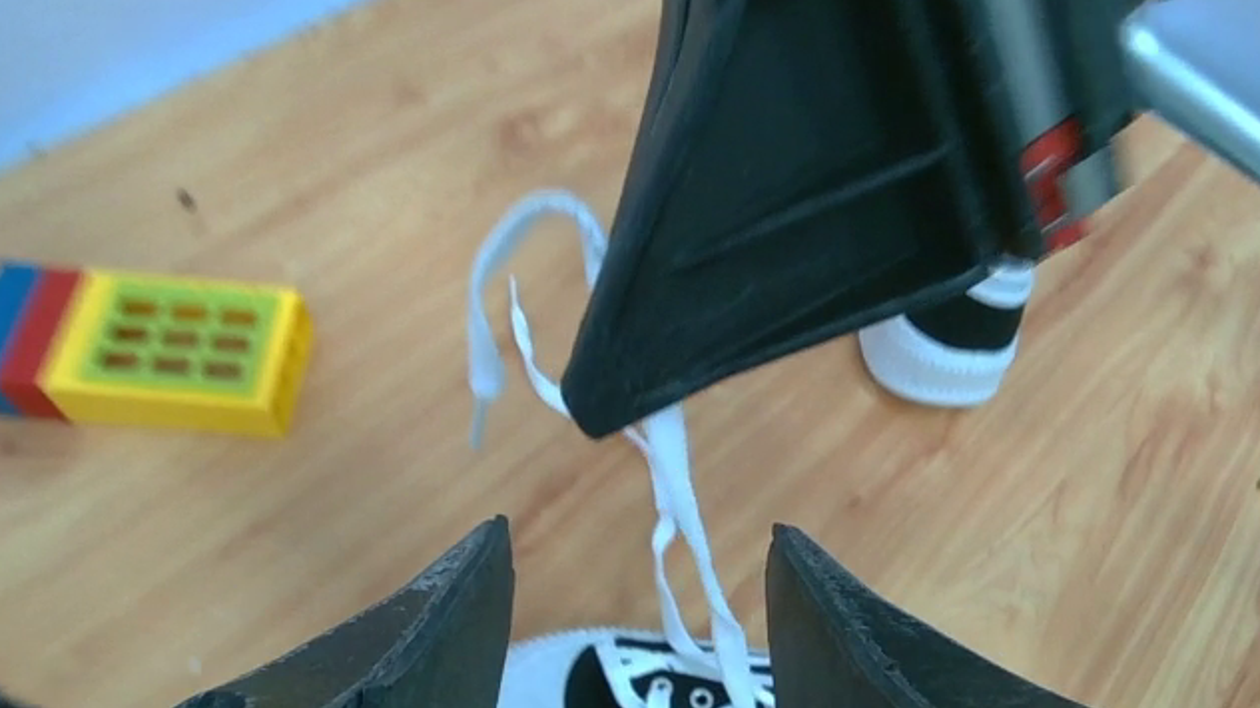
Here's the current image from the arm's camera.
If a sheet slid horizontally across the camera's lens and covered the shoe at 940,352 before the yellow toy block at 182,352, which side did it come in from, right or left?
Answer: right
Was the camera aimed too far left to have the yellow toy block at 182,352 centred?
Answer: no
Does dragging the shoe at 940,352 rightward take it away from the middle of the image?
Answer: yes
